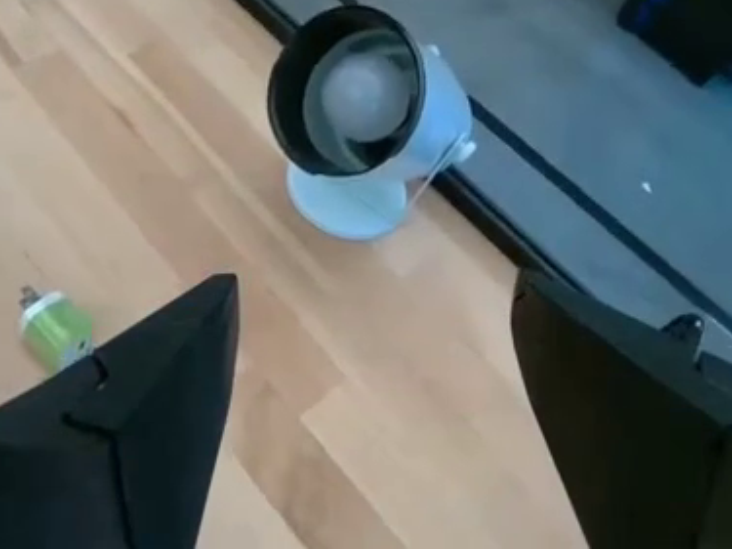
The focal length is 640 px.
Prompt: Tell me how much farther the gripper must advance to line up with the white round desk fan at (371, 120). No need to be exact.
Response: About 0.30 m, forward only.

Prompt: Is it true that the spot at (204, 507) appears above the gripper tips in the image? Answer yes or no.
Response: No.

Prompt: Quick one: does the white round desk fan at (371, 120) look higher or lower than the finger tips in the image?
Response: In the image, the white round desk fan at (371, 120) appears higher than the finger tips.

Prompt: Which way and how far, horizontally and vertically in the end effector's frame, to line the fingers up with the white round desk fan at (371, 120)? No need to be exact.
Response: It's 0.02 m to the right and 0.05 m down in the gripper's frame.

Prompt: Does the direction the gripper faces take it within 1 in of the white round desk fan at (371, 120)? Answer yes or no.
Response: no

